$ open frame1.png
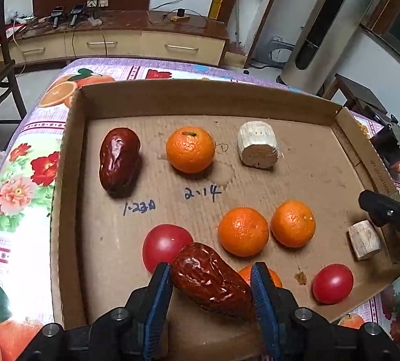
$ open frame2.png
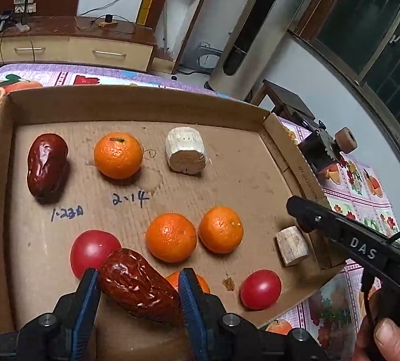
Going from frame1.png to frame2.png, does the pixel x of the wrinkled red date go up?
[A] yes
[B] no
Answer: B
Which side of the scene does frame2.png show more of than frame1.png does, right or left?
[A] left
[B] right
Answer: B
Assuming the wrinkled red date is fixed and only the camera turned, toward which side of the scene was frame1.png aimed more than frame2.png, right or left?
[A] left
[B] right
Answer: A
